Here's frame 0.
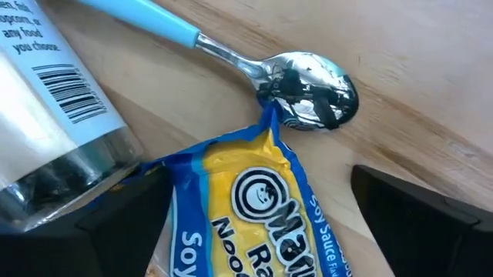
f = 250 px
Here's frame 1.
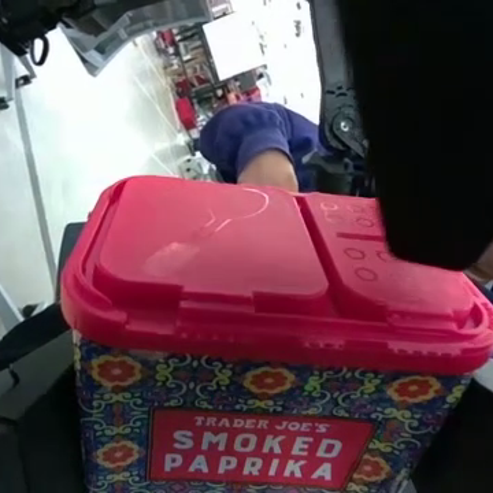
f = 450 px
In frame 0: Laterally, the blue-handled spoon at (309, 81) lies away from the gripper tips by 0.5in to the right.
